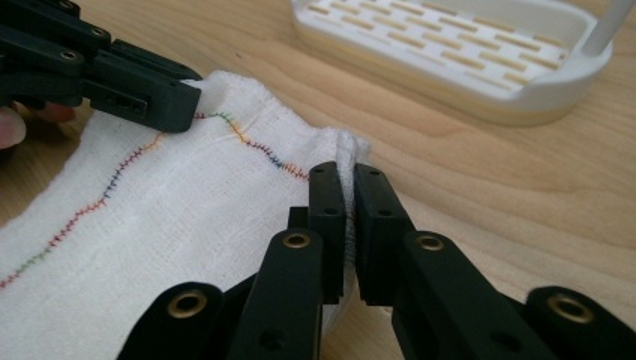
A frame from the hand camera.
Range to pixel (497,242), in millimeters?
roughly 120 mm
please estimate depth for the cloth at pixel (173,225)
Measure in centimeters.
roughly 12 cm
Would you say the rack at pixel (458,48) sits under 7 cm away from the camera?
nope
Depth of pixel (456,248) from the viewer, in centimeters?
roughly 7 cm
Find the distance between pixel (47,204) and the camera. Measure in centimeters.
roughly 14 cm
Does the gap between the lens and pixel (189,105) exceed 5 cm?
yep
